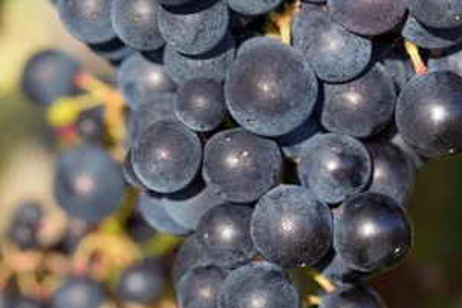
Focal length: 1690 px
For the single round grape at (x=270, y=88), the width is 0.6 inches.
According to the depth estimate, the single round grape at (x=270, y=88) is 11.6 inches from the camera.
